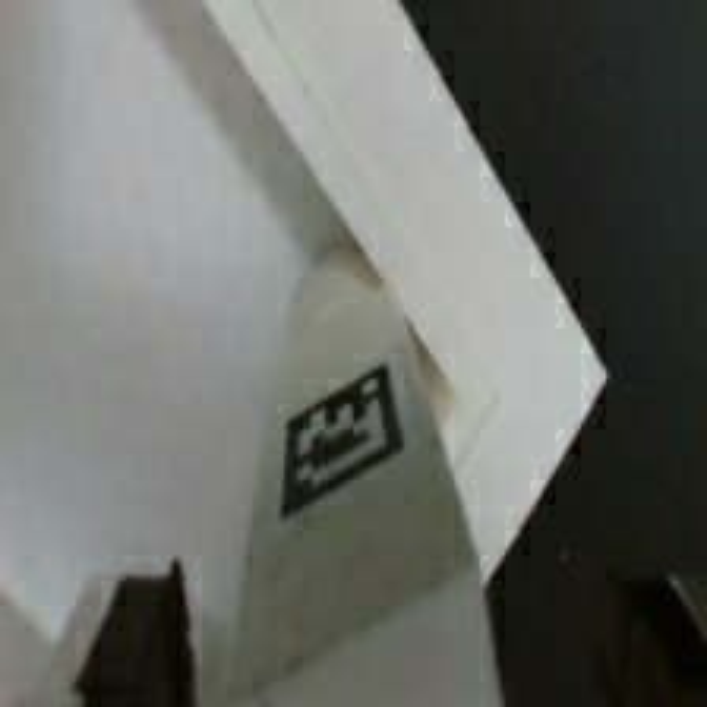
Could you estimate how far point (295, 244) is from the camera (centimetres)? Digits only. 14.2
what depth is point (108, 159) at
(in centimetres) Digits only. 13.4
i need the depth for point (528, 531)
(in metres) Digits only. 0.169
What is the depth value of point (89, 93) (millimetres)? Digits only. 130
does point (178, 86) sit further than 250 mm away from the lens no
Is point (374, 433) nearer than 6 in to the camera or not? yes
